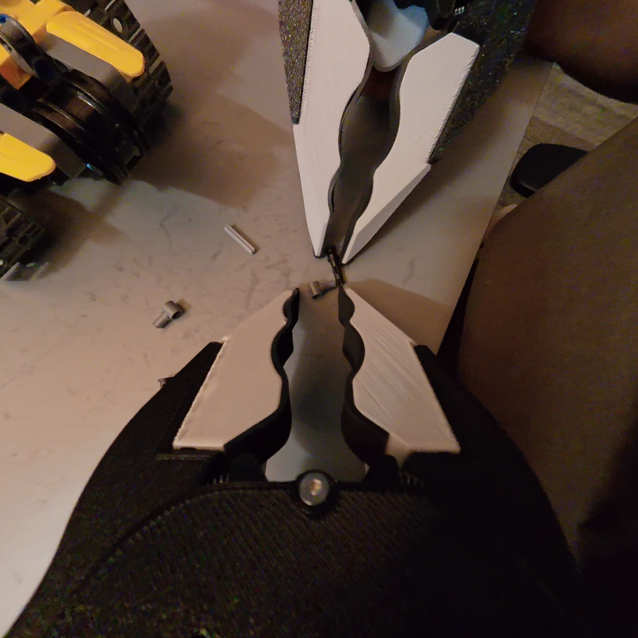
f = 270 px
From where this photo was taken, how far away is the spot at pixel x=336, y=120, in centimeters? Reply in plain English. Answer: The spot at pixel x=336, y=120 sits 11.8 centimeters from the camera.
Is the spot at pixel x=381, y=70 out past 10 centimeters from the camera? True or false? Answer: True
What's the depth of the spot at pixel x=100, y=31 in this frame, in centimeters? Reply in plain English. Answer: From the lens, the spot at pixel x=100, y=31 is about 9.9 centimeters away.
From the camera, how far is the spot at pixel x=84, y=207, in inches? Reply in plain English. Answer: Relative to the camera, the spot at pixel x=84, y=207 sits at a depth of 6.3 inches.
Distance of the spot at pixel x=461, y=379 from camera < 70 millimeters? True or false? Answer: False
